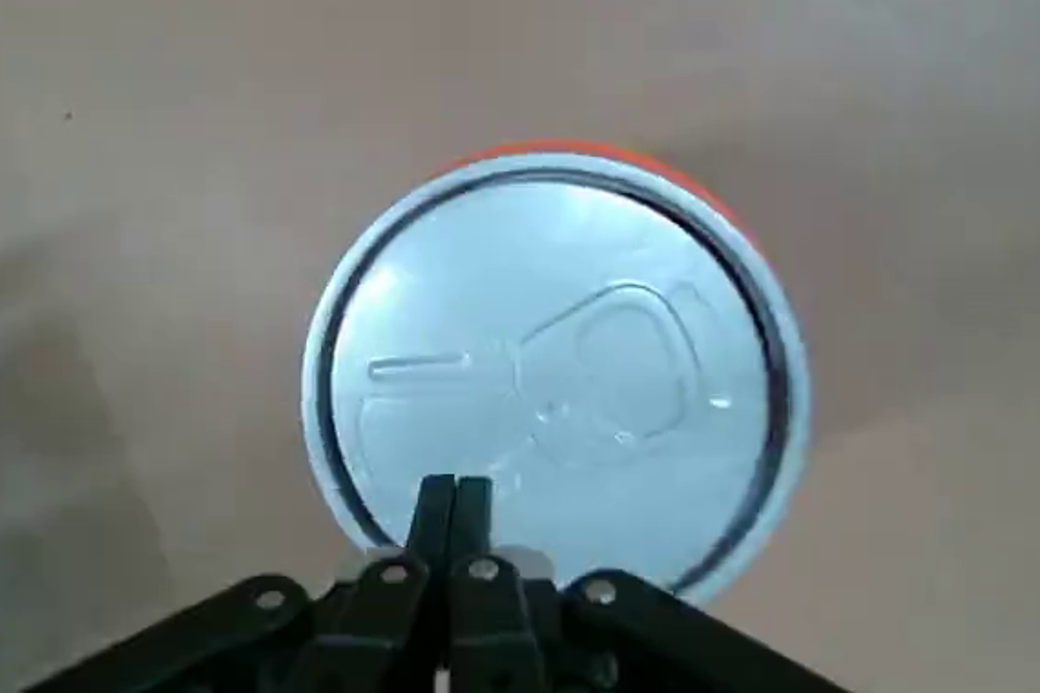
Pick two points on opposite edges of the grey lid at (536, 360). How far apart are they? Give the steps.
Real size ≈ 15.7 cm
Edge pixels: (314, 320), (806, 410)
Size in the image = √((806 − 314)² + (410 − 320)²) = 500 px
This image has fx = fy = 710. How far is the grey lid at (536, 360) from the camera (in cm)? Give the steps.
Depth = focal length × real size ÷ size in the image = 710 × 15.7 ÷ 500 = 22.3 cm
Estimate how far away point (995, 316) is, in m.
0.40
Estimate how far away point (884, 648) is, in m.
0.41
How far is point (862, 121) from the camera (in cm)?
39.9
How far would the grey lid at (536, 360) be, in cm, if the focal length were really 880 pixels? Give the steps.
Depth = focal length × real size ÷ size in the image = 880 × 15.7 ÷ 500 = 27.6 cm
